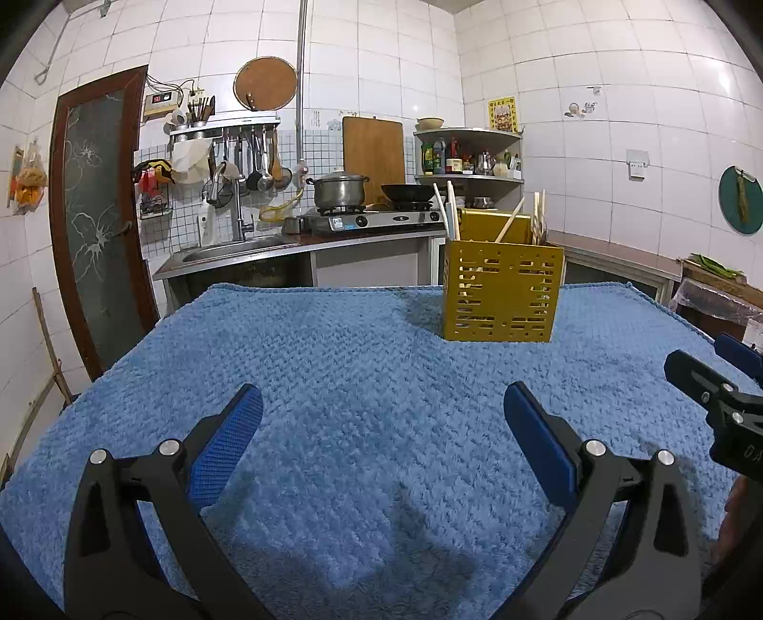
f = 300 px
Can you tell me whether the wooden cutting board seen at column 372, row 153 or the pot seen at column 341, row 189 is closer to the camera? That would be the pot.
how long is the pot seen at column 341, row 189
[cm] 23.4 centimetres end to end.
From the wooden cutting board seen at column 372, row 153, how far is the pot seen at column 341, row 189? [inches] Somewhere around 23.0 inches.
